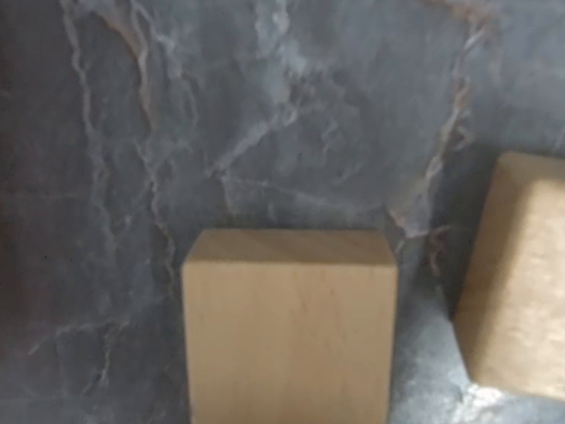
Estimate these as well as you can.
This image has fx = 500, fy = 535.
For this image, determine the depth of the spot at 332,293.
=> Maybe 7.1 cm.
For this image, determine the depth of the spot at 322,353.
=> Maybe 7.3 cm.
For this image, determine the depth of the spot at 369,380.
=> Maybe 7.4 cm.
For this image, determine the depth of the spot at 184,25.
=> Maybe 7.9 cm.
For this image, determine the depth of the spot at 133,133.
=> Maybe 8.4 cm.
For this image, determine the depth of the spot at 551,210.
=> Maybe 7.0 cm.
